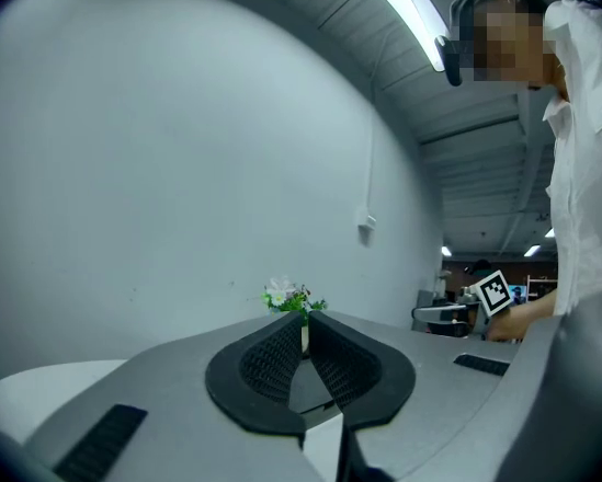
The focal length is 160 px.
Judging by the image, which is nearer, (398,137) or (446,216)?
(398,137)

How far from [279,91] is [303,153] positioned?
27.3cm

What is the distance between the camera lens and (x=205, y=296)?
1.286 feet

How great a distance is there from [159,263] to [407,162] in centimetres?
162.7

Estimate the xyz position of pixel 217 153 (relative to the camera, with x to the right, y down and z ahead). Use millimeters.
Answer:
(-232, -240, 395)

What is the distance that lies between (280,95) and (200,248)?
0.60m

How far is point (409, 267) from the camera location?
112.6cm

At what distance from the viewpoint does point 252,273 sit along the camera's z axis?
1.531 feet

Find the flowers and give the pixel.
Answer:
(294, 299)

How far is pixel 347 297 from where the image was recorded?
70.3 cm

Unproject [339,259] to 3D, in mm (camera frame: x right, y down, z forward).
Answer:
(157, 75, 668)

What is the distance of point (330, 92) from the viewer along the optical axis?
2.105 feet

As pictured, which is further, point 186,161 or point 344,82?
point 344,82

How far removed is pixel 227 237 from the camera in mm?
425

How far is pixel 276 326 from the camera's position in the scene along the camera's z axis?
87mm

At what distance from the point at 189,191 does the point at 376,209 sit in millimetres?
835

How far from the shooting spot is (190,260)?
372 mm

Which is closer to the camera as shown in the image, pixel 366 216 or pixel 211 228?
pixel 211 228
